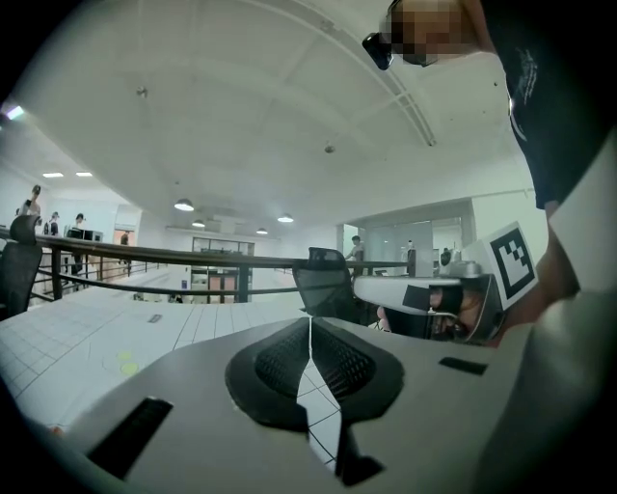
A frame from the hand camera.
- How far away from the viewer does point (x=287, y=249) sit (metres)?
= 5.667
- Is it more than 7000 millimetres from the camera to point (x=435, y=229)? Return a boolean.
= false
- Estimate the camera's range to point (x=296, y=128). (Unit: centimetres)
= 247.5
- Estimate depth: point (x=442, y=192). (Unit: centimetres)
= 211.5
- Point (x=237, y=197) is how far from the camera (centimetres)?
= 490.6
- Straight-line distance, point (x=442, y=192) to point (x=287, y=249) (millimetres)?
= 5044
